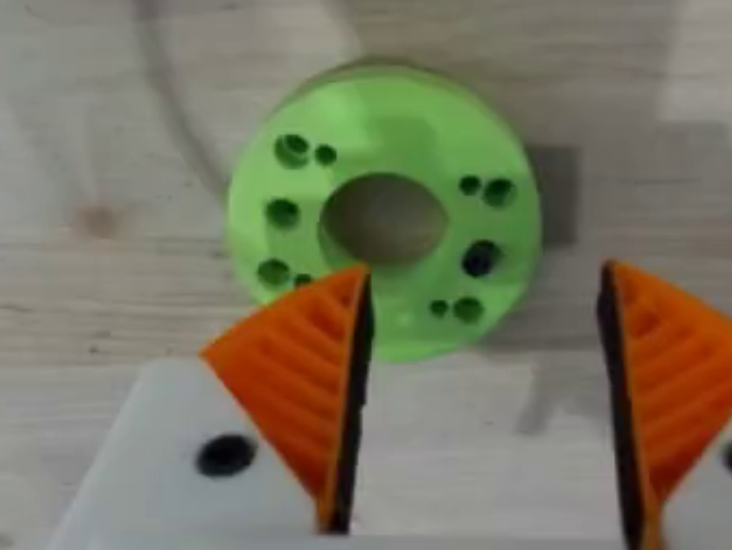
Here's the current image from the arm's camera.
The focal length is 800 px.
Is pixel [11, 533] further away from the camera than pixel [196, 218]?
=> Yep
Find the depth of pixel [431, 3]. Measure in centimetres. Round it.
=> 21 cm
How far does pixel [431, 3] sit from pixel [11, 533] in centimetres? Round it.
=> 25 cm
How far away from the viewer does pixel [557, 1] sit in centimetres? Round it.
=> 21 cm
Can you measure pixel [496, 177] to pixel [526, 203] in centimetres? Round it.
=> 1 cm
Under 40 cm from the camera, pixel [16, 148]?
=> Yep
